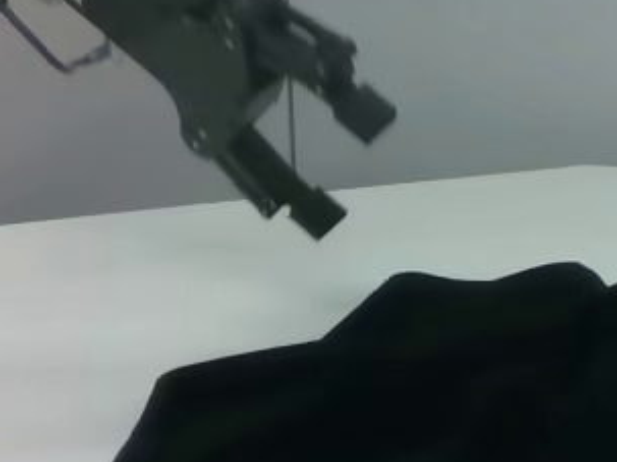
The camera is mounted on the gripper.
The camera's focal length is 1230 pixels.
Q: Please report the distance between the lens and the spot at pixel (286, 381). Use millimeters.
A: Approx. 502 mm
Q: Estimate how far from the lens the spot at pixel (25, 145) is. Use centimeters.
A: Approx. 84.0 cm
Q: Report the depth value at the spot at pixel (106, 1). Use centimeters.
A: Approx. 48.7 cm
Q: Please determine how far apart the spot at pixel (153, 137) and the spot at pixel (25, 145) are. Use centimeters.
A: Approx. 8.1 cm
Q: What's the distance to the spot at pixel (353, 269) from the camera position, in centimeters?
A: Approx. 65.6 cm
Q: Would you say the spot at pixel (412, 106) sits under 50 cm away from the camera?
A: No
